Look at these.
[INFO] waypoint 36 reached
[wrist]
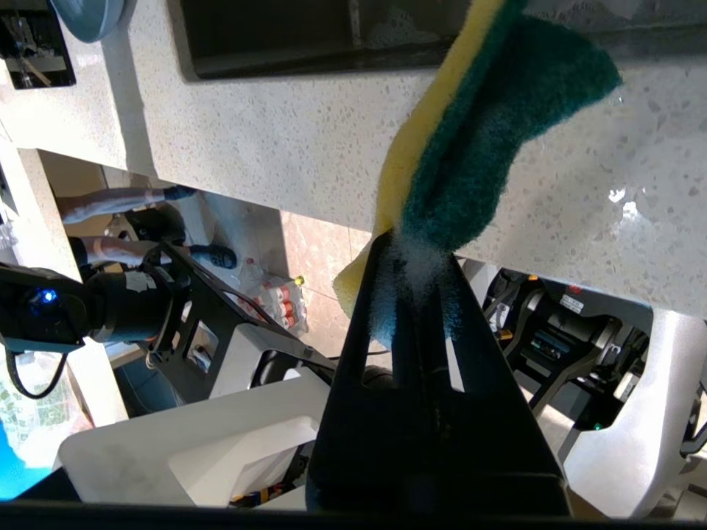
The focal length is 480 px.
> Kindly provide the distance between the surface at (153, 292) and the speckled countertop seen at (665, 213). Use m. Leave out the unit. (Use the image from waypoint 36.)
0.557
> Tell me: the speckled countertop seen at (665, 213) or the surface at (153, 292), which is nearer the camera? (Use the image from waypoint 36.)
speckled countertop seen at (665, 213)
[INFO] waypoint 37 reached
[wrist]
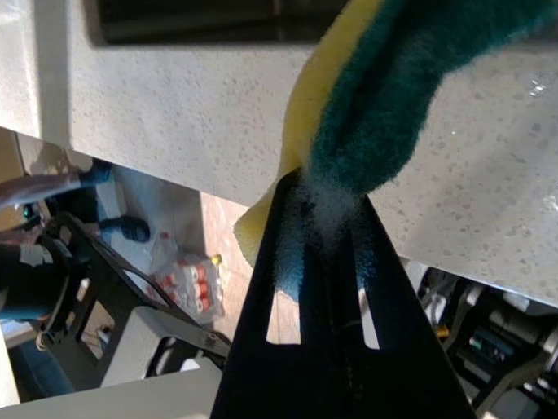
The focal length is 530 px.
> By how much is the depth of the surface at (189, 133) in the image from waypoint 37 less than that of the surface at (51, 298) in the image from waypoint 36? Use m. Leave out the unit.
0.133
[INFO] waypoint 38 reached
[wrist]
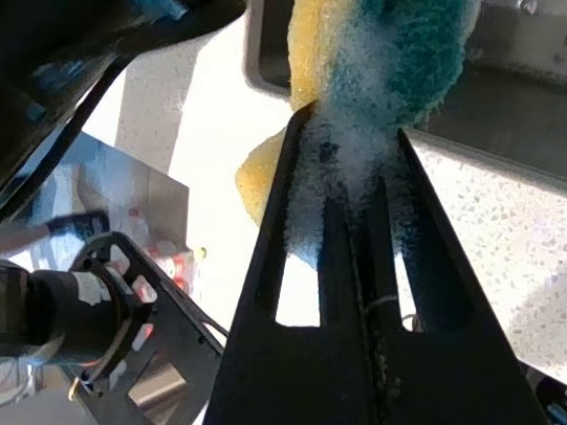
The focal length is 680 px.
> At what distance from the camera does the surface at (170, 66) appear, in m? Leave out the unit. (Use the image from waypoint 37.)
0.361
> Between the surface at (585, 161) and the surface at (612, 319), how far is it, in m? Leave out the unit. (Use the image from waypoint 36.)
0.824
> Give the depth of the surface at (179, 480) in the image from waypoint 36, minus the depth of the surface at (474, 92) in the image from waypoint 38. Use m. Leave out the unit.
-0.224
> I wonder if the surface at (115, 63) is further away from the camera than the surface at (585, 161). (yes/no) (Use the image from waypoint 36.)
Yes
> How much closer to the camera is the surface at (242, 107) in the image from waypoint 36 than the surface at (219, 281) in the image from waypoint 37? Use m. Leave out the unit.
1.671
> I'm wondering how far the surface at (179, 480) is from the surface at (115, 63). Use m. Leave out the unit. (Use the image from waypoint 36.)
0.443
